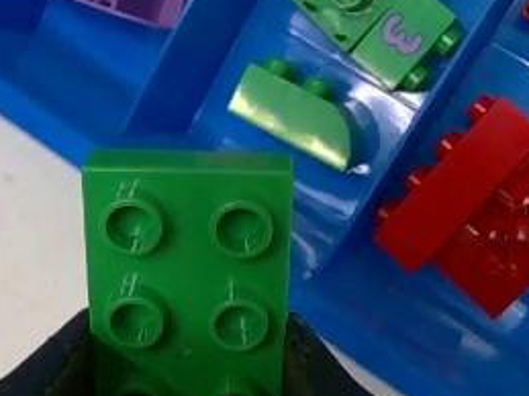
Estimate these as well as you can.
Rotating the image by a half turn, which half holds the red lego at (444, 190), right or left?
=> left
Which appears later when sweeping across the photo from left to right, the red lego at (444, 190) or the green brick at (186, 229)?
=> the red lego
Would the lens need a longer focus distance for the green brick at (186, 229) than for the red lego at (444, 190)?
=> no
